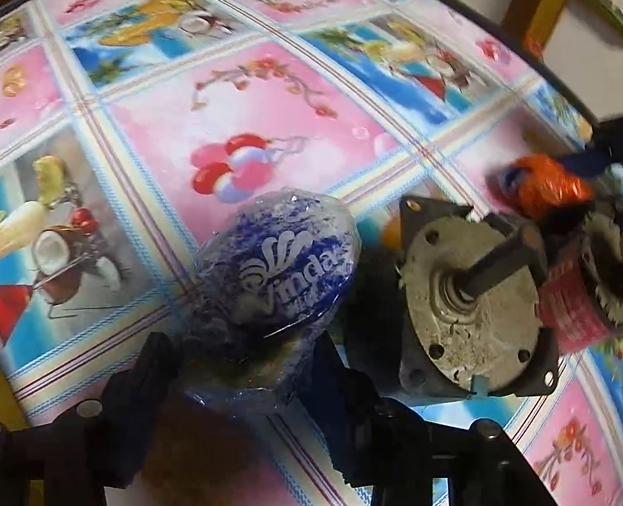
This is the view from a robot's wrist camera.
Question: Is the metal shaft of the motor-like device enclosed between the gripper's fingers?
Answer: No, the shaft is not between the gripper's fingers.

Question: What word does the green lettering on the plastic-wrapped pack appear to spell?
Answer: The lettering is white; it appears to read "Vinda".

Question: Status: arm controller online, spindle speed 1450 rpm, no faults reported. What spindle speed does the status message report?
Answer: The status message reports a spindle speed of 1450 rpm.

Question: What's the distance from my viewpoint to the blue-and-white tissue pack at column 284, row 269? [m]
Answer: Estimated at 0.109 meters.

Question: How long would a straight line from the patterned tablecloth at column 255, row 103 to the blue-and-white tissue pack at column 284, row 269 be? [m]
Answer: Approximately 0.125 meters.

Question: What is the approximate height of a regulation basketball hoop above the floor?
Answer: About 3.05 metres (10 feet)

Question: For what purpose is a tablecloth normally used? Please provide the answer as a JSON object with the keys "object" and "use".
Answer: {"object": "tablecloth", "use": "covering and protecting a table"}

